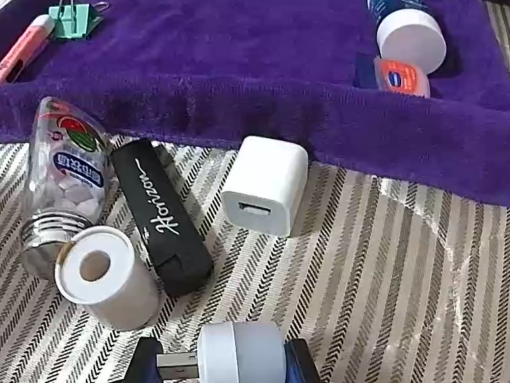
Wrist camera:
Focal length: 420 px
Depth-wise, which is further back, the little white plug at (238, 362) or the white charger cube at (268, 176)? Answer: The white charger cube.
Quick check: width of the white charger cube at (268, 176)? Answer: About 2.8 centimetres.
